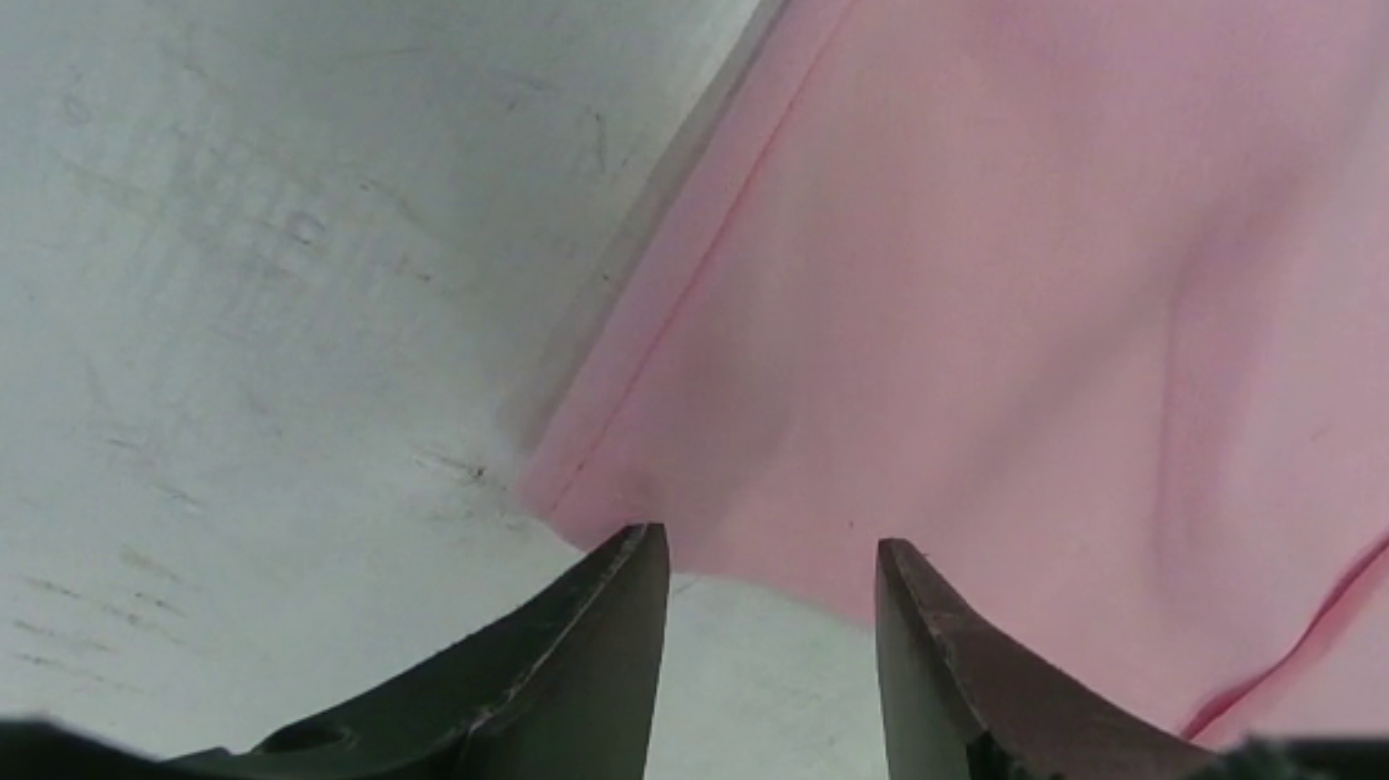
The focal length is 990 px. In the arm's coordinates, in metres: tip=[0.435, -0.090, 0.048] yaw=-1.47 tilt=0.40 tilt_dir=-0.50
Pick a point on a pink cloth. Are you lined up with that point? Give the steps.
Pink cloth: at (1133, 250)
Going straight down, the gripper lands at: (731, 443)
Gap right in the picture ≈ 0.073 m
Gap up in the picture ≈ 0.030 m
Picture right, in the arm's axes = (cos(yaw), sin(yaw)) = (cos(-1.47), sin(-1.47)) = (0.101, -0.995)
Picture up, in the arm's axes = (-sin(yaw), cos(yaw)) = (0.995, 0.101)
Move = gap right * picture right + gap up * picture up = 0.073 * (0.101, -0.995) + 0.030 * (0.995, 0.101) = (0.037, -0.070) m
New position = tip + move = (0.435, -0.090) + (0.037, -0.070) = (0.472, -0.160) m
Length of the move = sqrt(0.037^2 + (-0.070)^2) = 0.079 m
Lined up (within 0.02 m)? 0.079 >= 0.02, so no
